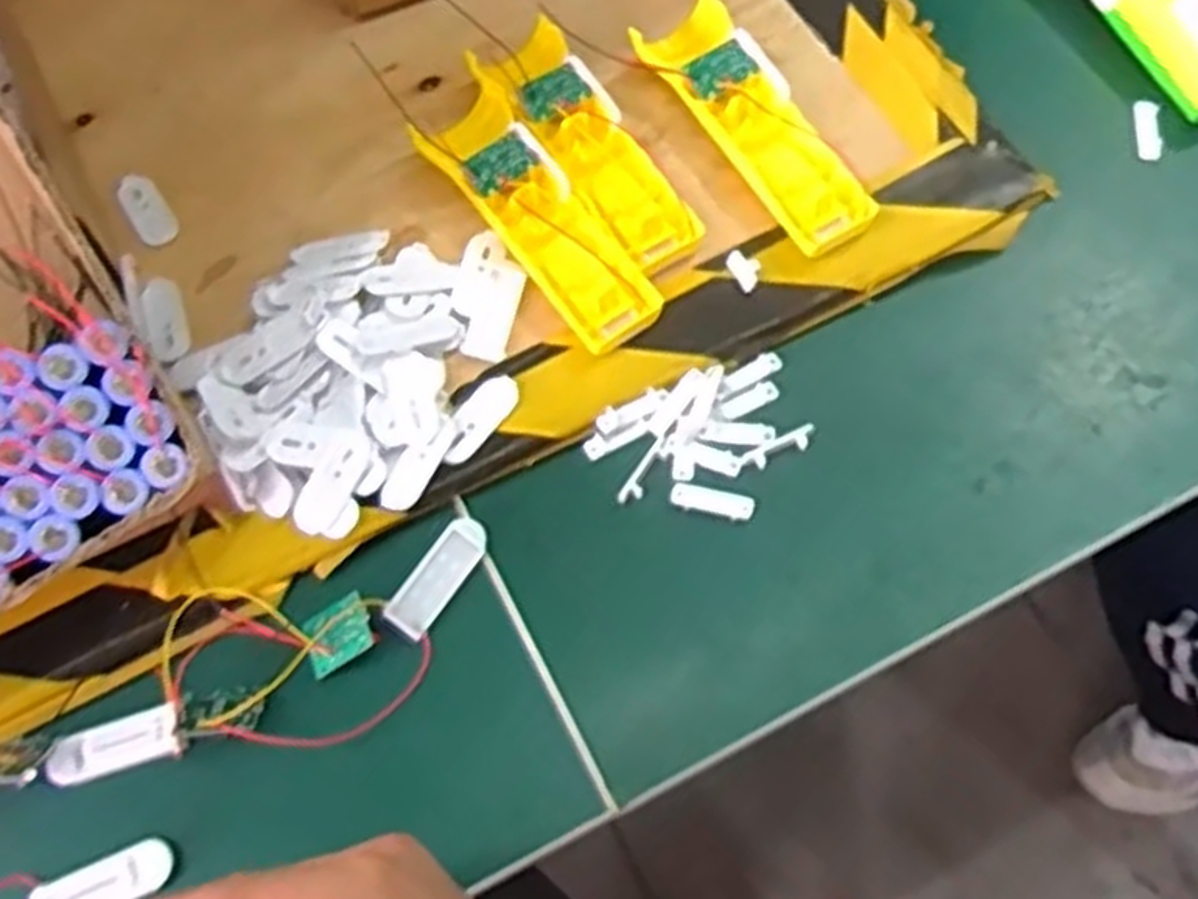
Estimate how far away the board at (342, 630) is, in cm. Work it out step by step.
Edges: (307, 658), (370, 617)
Actual size ≈ 3.3 cm
Size in the image = sqrt((370 - 307)^2 + (658 - 617)^2) = 75 px
Focal length ≈ 1090 px
Distance = focal length * actual size / size in the image = 1090 * 3.3 / 75 = 48.0 cm
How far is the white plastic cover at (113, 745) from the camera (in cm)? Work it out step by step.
Edges: (42, 767), (178, 727)
Actual size ≈ 6.1 cm
Size in the image = sqrt((178 - 42)^2 + (767 - 727)^2) = 142 px
Distance = focal length * actual size / size in the image = 1090 * 6.1 / 142 = 46.8 cm
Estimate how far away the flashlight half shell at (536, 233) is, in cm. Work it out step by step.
Edges: (460, 119), (629, 337)
Actual size ≈ 13.8 cm
Size in the image = sqrt((629 - 460)^2 + (337 - 119)^2) = 276 px
Distance = focal length * actual size / size in the image = 1090 * 13.8 / 276 = 54.5 cm
